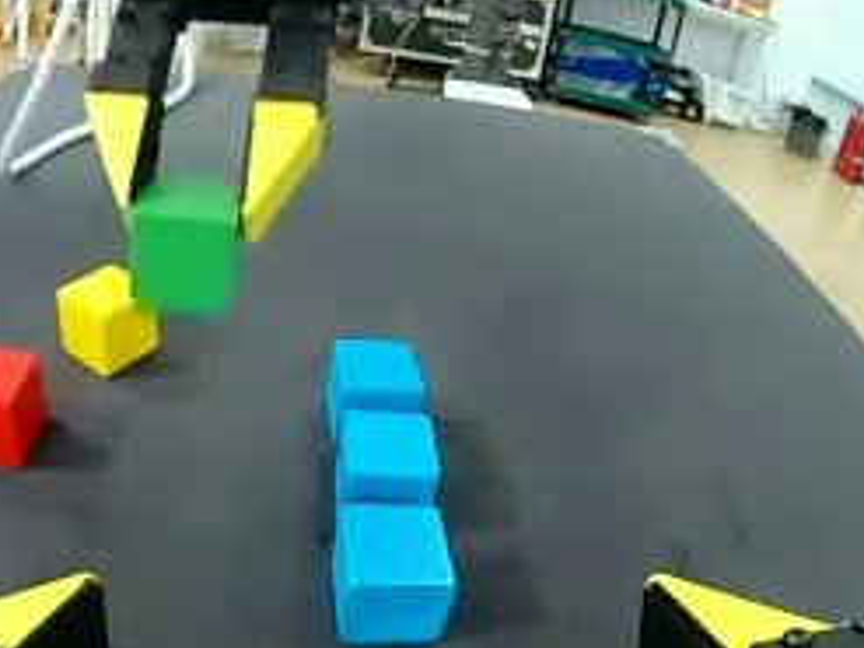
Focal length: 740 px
Prompt: Suppose a depth sensor's output is colored so far things are bright and near things are dark. Which of the yellow cube at (110,334) or the green cube at (187,215) shows up brighter?
Response: The yellow cube.

Prompt: To push the blue cube at (390,555) toward the green cube at (187,215), which side of the blue cube at (390,555) does my hand go on, left or right, from the camera's view?
Response: Right.

Prompt: Relative to the green cube at (187,215), is steering to the right a move toward or away from it?
Response: Away from.

Prompt: If you traced a finger across the picture starting from its left side, would it hit the blue cube at (390,555) after the yellow cube at (110,334)?
Response: Yes.

Prompt: With scissors working up from the picture's bottom, which of the blue cube at (390,555) or the green cube at (187,215) do they reach first?
Response: The blue cube.

